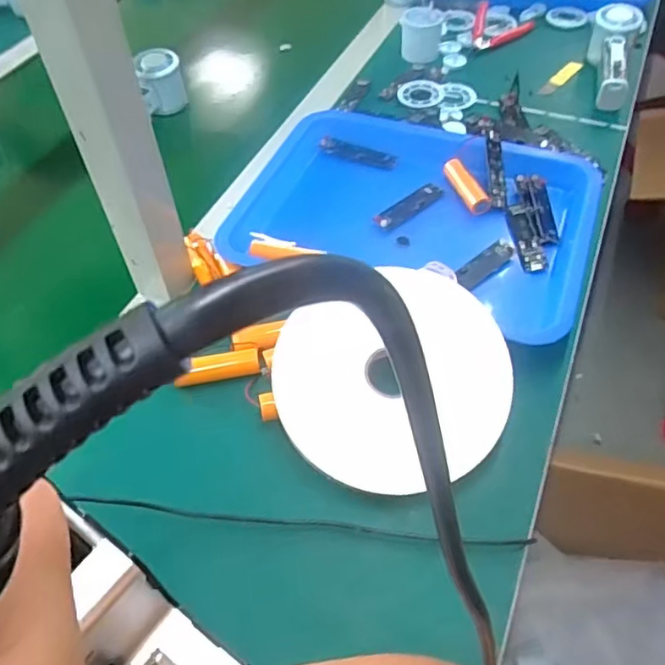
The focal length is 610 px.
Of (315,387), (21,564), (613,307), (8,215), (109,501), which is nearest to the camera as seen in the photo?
(21,564)

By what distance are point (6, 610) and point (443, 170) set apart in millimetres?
618

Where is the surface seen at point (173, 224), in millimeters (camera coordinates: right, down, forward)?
(-135, -92, 519)

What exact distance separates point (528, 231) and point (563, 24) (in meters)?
0.453

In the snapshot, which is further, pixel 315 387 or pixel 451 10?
pixel 451 10

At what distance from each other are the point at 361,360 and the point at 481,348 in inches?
3.76

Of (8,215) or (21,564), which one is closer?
(21,564)

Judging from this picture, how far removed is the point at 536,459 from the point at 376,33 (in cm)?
72.3

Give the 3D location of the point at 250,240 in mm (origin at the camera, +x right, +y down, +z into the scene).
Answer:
(-79, -88, 583)

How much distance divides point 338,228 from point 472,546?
0.331 meters

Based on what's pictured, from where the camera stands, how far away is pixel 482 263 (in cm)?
57.8

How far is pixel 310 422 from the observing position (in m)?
0.449

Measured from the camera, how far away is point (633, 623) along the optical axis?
969 millimetres

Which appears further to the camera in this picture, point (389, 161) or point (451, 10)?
point (451, 10)

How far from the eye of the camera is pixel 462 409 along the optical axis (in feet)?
1.510

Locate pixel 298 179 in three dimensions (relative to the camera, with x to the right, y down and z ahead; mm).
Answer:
(-37, -164, 655)

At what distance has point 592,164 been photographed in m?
0.651

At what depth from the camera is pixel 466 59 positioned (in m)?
0.814

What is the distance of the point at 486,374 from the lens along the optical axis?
18.42 inches

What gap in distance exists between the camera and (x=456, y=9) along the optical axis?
89.9 cm

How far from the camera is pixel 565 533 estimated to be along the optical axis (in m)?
1.204

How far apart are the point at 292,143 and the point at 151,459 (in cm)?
39.9

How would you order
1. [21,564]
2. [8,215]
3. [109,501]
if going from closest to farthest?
[21,564] < [109,501] < [8,215]
